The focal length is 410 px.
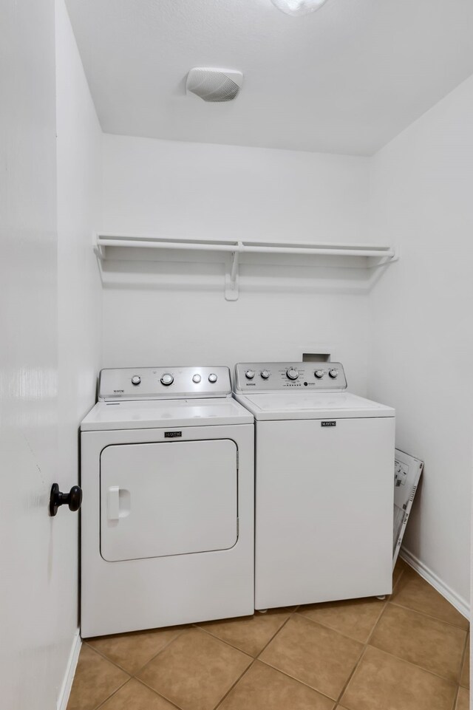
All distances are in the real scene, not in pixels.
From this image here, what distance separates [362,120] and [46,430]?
2212mm

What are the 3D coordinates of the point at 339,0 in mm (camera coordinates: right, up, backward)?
(345, 1187, -1366)

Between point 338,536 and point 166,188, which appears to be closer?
point 338,536

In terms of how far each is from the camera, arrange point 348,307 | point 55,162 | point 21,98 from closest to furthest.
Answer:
point 21,98 < point 55,162 < point 348,307

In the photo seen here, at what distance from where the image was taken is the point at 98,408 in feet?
6.29

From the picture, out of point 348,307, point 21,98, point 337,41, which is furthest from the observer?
point 348,307

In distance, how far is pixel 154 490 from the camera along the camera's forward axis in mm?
1648

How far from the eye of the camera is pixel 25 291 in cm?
60

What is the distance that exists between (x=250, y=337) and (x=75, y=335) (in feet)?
4.01

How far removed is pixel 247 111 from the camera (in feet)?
6.82

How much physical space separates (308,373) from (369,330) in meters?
0.58

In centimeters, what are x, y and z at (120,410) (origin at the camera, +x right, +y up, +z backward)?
(-54, -26, -189)

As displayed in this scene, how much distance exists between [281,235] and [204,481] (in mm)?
1596

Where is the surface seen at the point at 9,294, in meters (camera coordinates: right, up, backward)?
(-0.29, 0.08, -0.53)

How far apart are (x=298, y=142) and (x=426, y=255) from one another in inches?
41.2

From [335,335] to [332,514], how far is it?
3.93 feet

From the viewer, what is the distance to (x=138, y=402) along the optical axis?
210cm

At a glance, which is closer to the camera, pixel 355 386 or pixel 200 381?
pixel 200 381

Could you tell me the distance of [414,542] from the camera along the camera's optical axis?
7.00ft

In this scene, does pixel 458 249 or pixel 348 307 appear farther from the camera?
pixel 348 307

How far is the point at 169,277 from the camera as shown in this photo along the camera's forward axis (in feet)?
7.98

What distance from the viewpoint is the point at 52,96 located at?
835mm

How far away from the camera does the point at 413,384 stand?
2.16 meters
